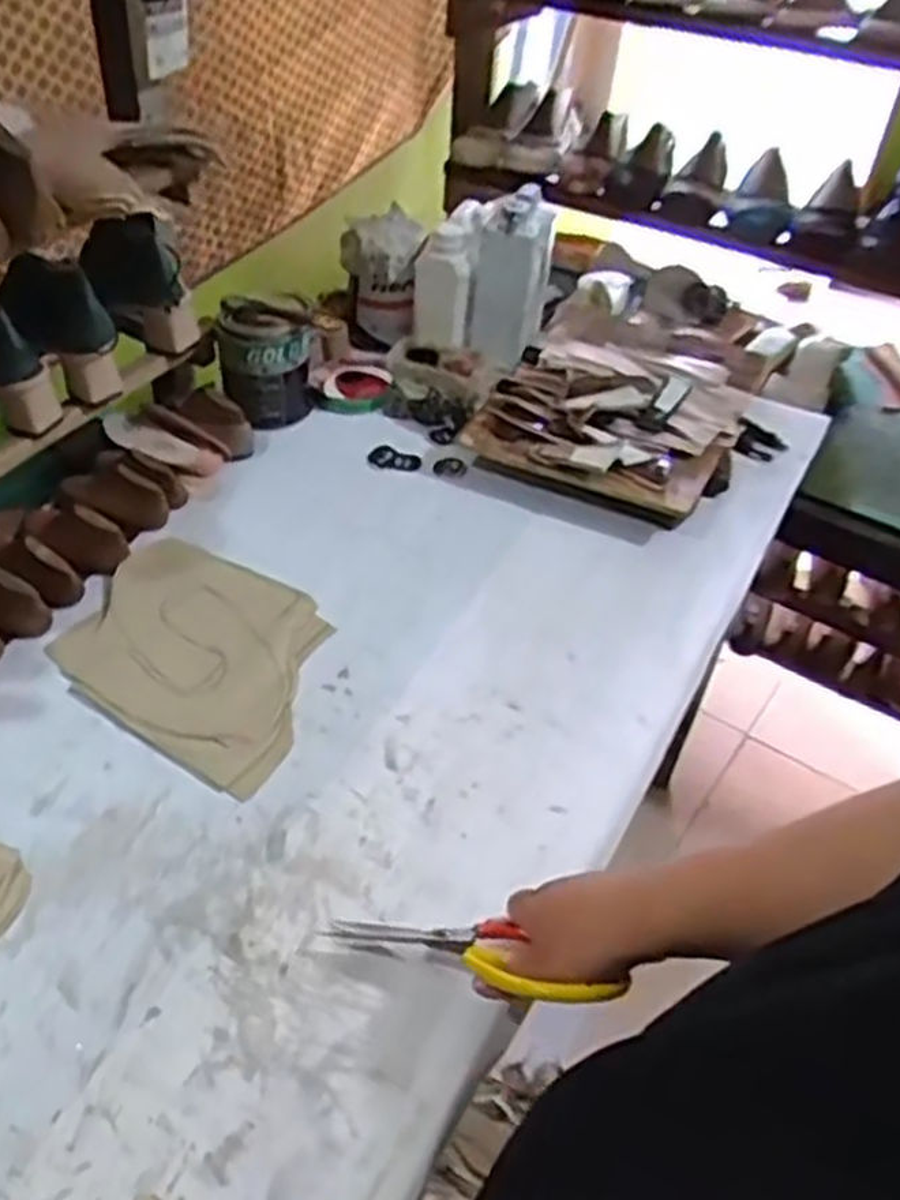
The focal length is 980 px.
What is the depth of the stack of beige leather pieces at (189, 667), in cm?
91.8
